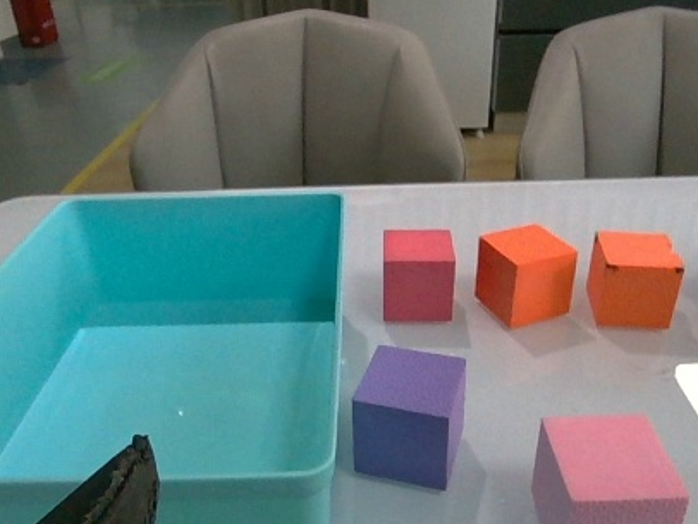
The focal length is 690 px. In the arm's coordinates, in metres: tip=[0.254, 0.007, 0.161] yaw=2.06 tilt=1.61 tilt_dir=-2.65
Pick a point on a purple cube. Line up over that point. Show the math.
Purple cube: at (408, 399)
Going straight down, the gripper lands: below the image
Error right in the image: about 0.027 m
Error up in the image: about 0.244 m
Image right, in the arm's axes = (cos(yaw), sin(yaw)) = (cos(2.06), sin(2.06)) = (-0.470, 0.883)
Image up, in the arm's axes = (-sin(yaw), cos(yaw)) = (-0.883, -0.470)
Move = error right * image right + error up * image up = 0.027 * (-0.470, 0.883) + 0.244 * (-0.883, -0.470) = (-0.228, -0.091) m
Goal = tip + move = (0.254, 0.007) + (-0.228, -0.091) = (0.026, -0.084) m
Length of the move = sqrt((-0.228)^2 + (-0.091)^2) = 0.245 m
Lined up before the move (within 0.02 m)? 0.245 >= 0.02, so no
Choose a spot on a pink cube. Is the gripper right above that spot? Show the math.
Pink cube: at (609, 493)
Going straight down, the gripper lands: below the image
Error right in the image: about 0.119 m
Error up in the image: about 0.169 m
Image right, in the arm's axes = (cos(yaw), sin(yaw)) = (cos(2.06), sin(2.06)) = (-0.470, 0.883)
Image up, in the arm's axes = (-sin(yaw), cos(yaw)) = (-0.883, -0.470)
Move = error right * image right + error up * image up = 0.119 * (-0.470, 0.883) + 0.169 * (-0.883, -0.470) = (-0.205, 0.026) m
Goal = tip + move = (0.254, 0.007) + (-0.205, 0.026) = (0.049, 0.033) m
Length of the move = sqrt((-0.205)^2 + 0.026^2) = 0.207 m
Lined up (within 0.02 m)? 0.207 >= 0.02, so no
